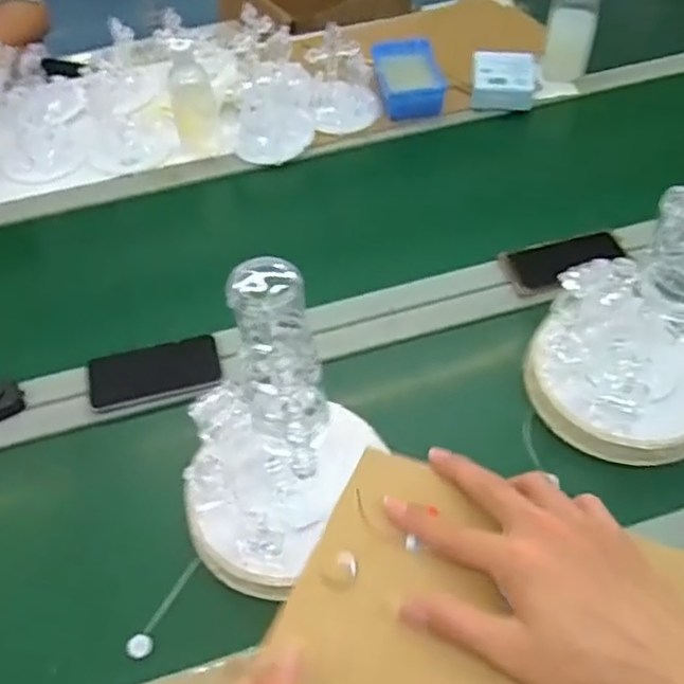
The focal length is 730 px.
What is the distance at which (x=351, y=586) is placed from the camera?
1.253ft

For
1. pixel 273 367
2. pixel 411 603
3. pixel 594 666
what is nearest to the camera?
pixel 594 666

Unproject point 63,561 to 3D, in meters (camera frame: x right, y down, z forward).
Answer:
(-0.328, 0.258, 0.860)

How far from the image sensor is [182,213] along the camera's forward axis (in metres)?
1.137

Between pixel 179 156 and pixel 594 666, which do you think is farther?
pixel 179 156

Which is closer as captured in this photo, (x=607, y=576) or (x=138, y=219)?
(x=607, y=576)

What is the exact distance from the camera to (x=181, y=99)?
1.073 metres

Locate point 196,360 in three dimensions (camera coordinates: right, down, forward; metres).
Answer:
(-0.165, 0.021, 0.831)

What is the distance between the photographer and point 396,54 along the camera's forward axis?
1206 millimetres

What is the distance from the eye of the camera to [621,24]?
1673 mm

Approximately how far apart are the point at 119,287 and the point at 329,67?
1.578 ft

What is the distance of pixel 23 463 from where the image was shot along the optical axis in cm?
91.2

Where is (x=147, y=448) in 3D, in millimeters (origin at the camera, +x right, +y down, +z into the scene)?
(-261, 143, 981)

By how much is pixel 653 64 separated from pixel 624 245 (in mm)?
461

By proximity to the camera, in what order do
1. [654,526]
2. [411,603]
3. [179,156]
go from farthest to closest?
[179,156] > [654,526] > [411,603]

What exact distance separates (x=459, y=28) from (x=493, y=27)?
0.214 feet

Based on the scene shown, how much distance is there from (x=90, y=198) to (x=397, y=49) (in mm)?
554

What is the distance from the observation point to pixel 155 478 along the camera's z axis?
0.968 m

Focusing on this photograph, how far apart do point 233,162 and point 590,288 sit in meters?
0.583

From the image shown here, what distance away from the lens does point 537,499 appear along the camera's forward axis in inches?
15.77

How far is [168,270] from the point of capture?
115.8cm

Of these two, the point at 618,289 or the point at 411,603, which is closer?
the point at 411,603

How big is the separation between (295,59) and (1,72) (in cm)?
46.5
